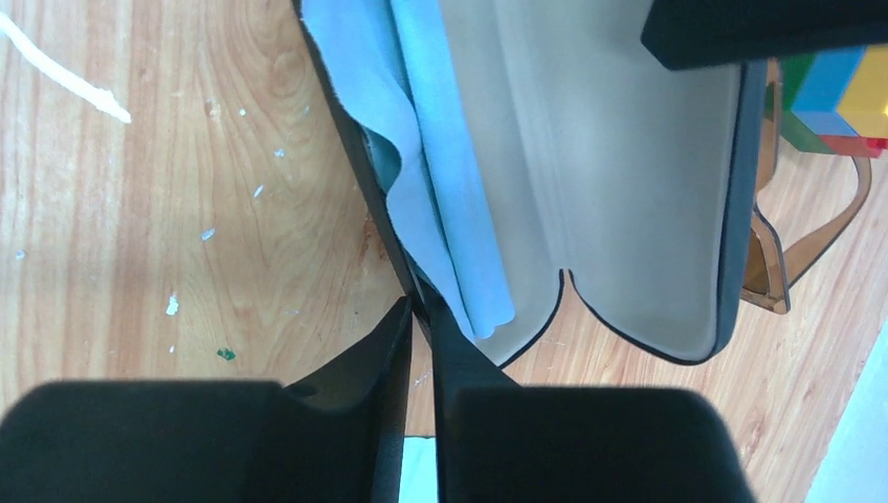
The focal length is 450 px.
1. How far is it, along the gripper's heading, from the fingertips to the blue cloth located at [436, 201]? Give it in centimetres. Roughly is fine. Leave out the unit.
2
